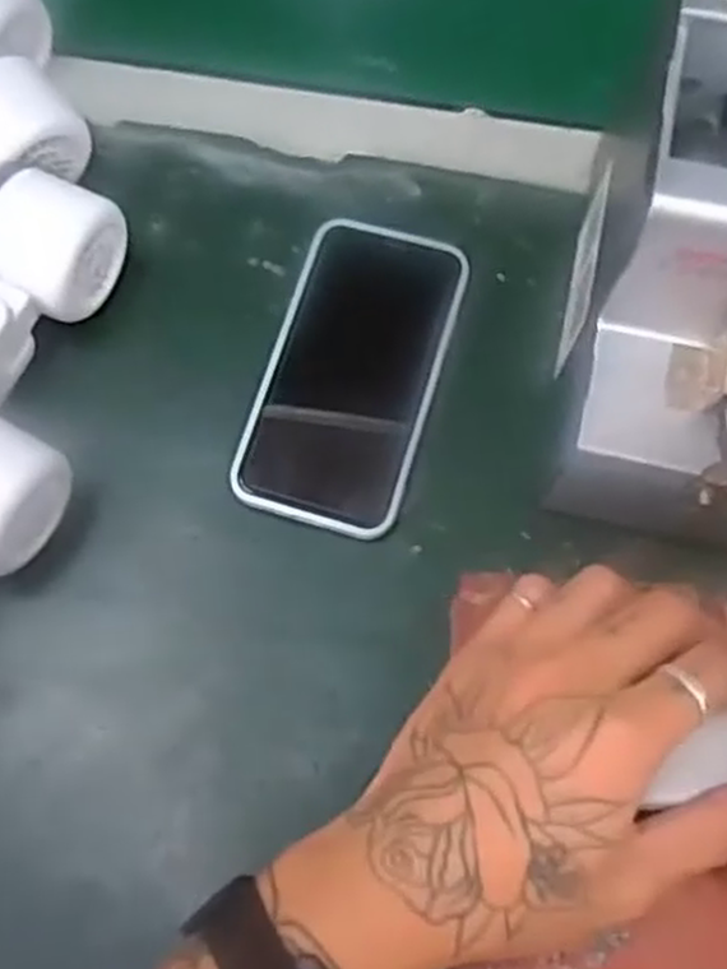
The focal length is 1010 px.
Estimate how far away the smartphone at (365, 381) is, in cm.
45.3
